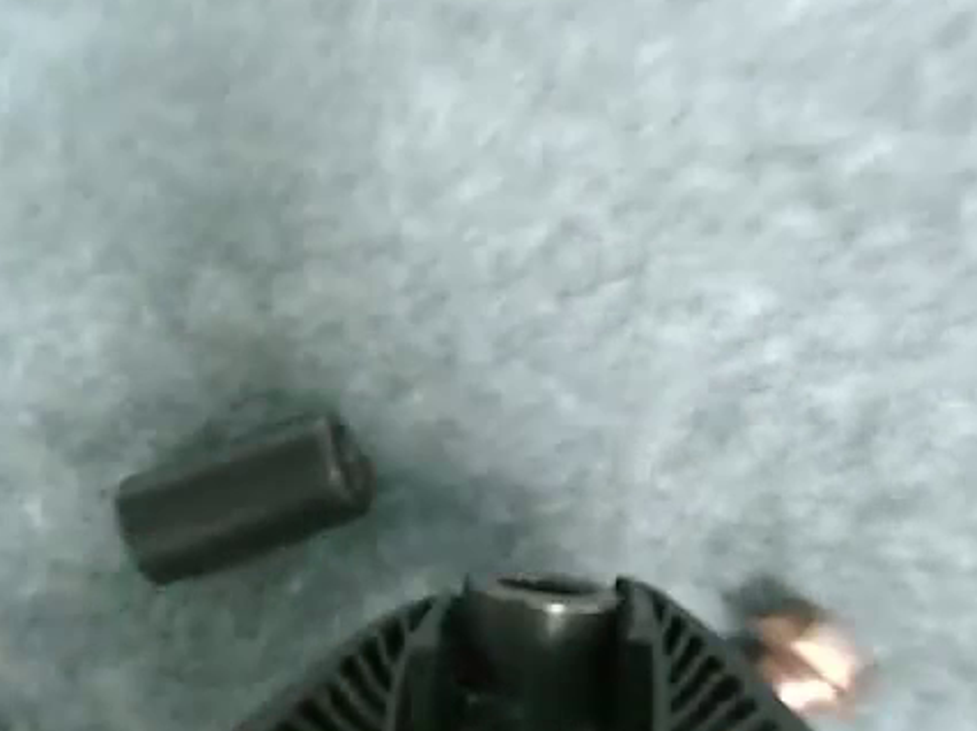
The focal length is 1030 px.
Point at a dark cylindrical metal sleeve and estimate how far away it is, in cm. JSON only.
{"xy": [293, 481], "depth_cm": 15.2}
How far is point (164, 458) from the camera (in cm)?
16.8
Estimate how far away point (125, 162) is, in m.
0.182
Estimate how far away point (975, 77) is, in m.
0.174
